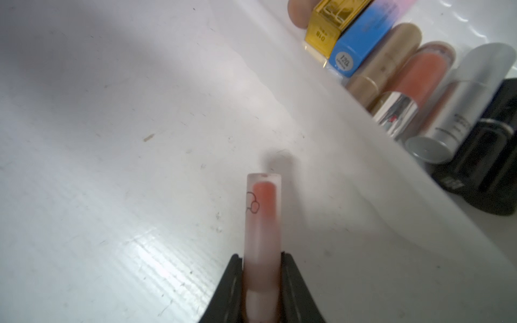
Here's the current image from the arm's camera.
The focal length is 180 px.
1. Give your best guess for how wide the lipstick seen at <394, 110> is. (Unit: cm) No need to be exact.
2
